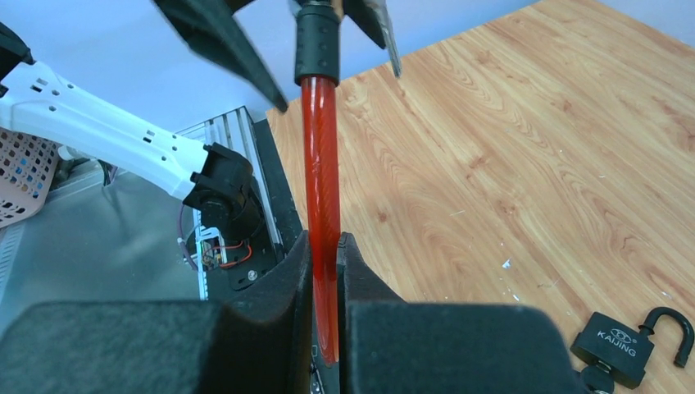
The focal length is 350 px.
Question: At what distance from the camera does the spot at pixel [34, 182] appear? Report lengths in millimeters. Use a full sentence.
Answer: The spot at pixel [34, 182] has a depth from the camera of 665 mm.

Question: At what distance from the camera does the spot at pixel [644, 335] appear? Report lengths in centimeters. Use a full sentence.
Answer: Relative to the camera, the spot at pixel [644, 335] sits at a depth of 34.7 cm.

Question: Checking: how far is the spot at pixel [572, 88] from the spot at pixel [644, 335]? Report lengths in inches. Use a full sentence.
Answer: From the spot at pixel [572, 88] to the spot at pixel [644, 335] it is 15.9 in.

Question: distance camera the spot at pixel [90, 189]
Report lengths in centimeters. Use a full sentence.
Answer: The spot at pixel [90, 189] is at a depth of 69.3 cm.

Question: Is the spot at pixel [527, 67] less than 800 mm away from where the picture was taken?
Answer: Yes.

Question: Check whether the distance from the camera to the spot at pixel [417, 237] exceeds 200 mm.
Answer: Yes.

